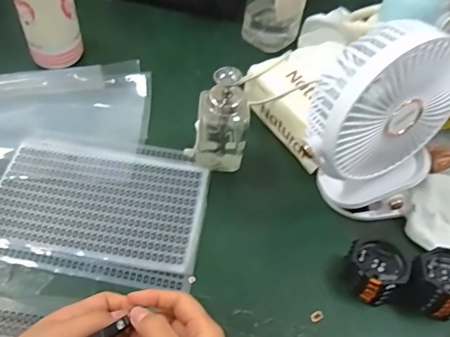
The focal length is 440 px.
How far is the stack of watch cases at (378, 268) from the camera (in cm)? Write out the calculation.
Endpoints: (378, 239), (378, 305)
Real span ≈ 6.3 cm
Span in pixels = 305 - 239 = 66 px
Distance = focal length * real span / span in pixels = 440 * 6.3 / 66 = 42.0 cm
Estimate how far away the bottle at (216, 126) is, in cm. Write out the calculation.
Endpoints: (237, 68), (208, 169)
Real span ≈ 11.5 cm
Span in pixels = sqrt((237 - 208)^2 + (169 - 68)^2) = 105 px
Distance = focal length * real span / span in pixels = 440 * 11.5 / 105 = 48.2 cm
